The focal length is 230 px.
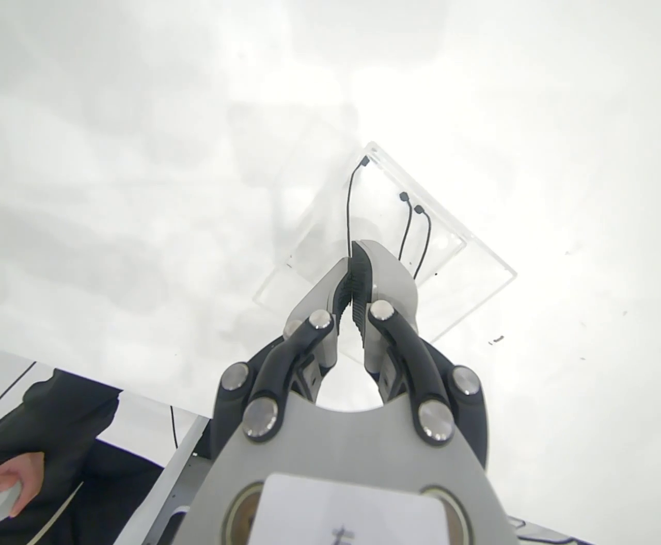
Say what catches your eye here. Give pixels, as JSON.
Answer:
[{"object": "clear flat tray", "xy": [475, 289]}, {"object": "thin black zip tie", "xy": [348, 218]}]

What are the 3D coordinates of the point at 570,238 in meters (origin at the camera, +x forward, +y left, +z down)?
(0.145, -0.139, -0.011)

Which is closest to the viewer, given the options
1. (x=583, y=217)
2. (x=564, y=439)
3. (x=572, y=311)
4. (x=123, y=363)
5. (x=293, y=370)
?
(x=293, y=370)

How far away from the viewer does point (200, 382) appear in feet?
0.65

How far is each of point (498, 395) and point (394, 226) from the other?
0.611ft

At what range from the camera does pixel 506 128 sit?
121mm

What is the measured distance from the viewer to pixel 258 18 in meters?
0.10

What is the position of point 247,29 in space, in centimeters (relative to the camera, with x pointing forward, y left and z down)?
(10.5, 4.7, -10.3)

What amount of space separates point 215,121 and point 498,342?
9.42 inches

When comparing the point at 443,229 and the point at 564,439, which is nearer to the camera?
the point at 443,229

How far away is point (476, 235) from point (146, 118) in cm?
19.5

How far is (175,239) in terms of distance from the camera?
0.477 ft

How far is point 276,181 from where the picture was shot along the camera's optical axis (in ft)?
0.43

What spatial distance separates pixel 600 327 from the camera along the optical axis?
0.569 ft

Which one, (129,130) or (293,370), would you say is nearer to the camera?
(293,370)

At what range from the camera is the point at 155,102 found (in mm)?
116

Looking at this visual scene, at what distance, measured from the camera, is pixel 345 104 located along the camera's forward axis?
11.6 cm

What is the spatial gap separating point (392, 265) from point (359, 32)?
108 mm
